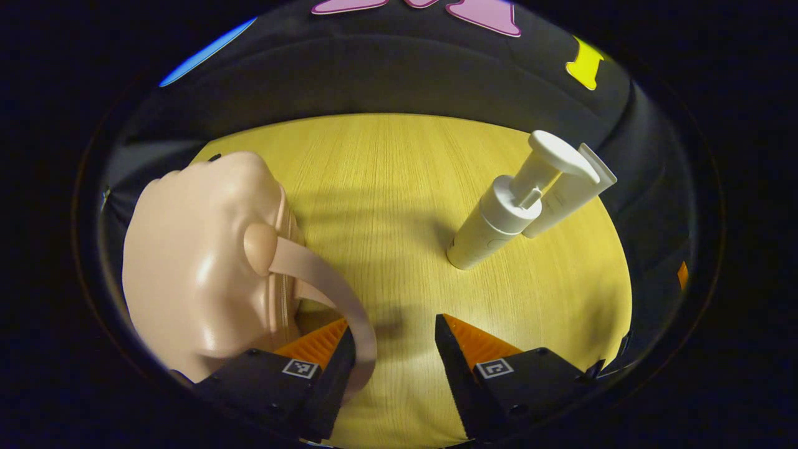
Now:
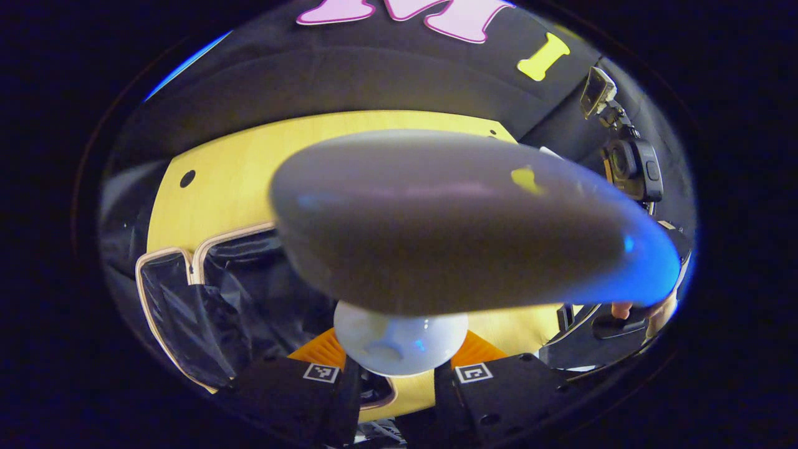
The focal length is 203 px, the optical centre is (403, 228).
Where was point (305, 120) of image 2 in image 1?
[335, 119]
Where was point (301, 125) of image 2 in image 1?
[329, 123]
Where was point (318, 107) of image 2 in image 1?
[348, 105]
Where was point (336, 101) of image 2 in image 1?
[368, 100]
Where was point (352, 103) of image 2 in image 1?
[386, 102]
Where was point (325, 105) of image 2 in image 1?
[355, 103]
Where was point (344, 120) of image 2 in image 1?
[377, 121]
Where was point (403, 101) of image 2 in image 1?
[446, 105]
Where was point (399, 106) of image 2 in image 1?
[442, 111]
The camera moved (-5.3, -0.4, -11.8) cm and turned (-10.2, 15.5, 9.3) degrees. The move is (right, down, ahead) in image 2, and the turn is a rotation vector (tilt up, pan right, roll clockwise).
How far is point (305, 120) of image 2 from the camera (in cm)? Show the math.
Same point in image 1: (335, 119)
Lens distortion: too large to triangulate
Depth by eye ≈ 38.5 cm
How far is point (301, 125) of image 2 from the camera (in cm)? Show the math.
Same point in image 1: (329, 123)
Lens distortion: too large to triangulate
Depth by eye ≈ 37.8 cm
